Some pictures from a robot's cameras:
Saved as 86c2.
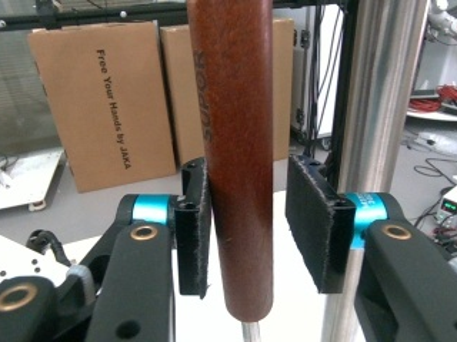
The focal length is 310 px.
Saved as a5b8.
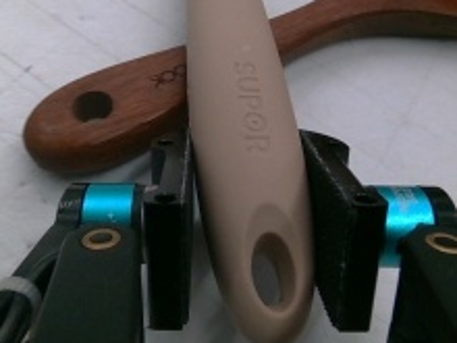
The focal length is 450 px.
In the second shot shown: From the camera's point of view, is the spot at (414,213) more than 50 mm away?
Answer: yes
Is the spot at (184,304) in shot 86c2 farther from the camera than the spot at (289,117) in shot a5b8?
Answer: yes
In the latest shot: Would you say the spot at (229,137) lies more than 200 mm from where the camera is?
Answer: no
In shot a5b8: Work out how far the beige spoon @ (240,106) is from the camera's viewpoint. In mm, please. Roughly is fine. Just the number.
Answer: 82
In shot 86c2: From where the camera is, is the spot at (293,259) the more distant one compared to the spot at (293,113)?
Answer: no
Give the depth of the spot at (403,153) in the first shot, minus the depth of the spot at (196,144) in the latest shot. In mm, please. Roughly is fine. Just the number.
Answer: 2097
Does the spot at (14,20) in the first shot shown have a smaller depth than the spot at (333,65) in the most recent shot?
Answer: no
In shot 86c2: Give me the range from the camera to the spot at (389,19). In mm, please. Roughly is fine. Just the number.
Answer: 91
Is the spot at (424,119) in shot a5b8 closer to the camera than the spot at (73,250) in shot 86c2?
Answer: yes
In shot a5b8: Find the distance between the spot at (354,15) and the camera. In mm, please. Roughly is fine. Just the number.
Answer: 136
